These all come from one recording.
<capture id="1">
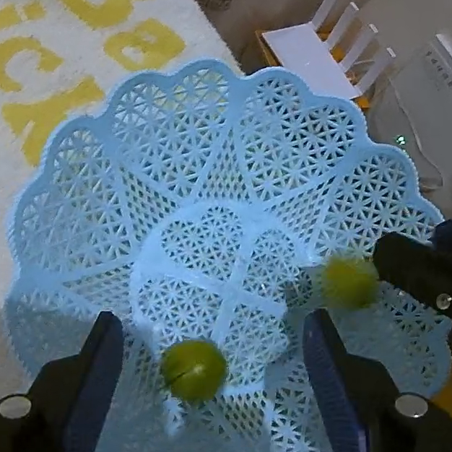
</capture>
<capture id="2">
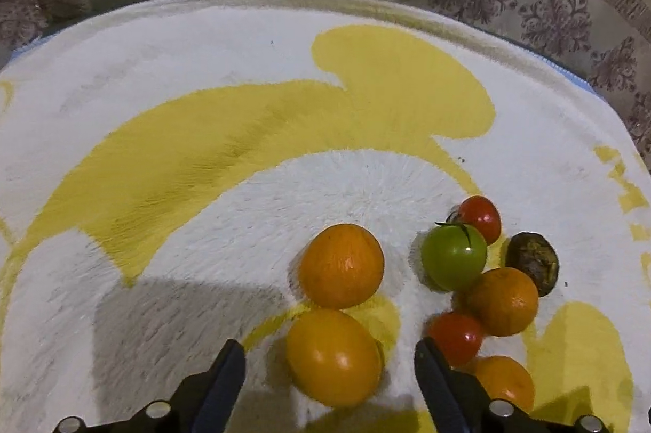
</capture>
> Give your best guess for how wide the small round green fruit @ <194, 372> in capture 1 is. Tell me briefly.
29 millimeters, roughly.
